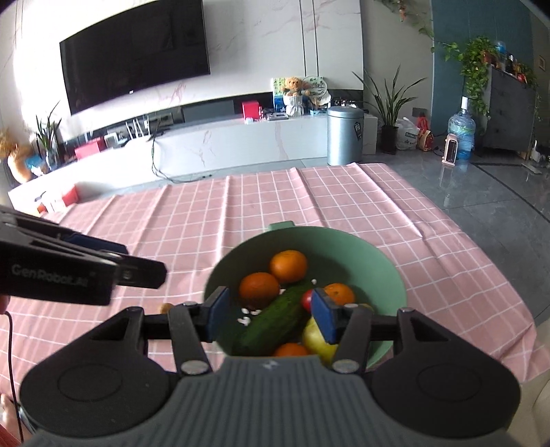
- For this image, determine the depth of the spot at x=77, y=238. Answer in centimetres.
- around 14.4 cm
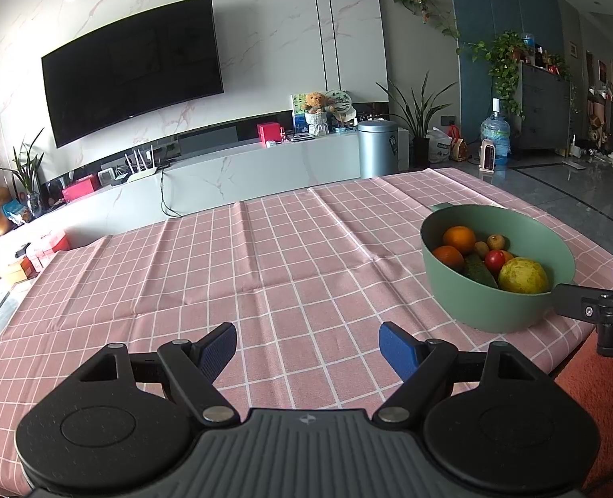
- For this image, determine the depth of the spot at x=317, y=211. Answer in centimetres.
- around 57.9 cm
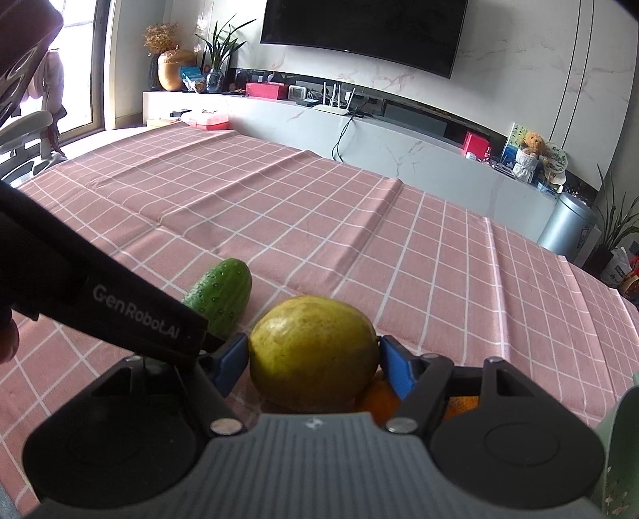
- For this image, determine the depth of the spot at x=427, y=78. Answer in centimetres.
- around 136.9 cm
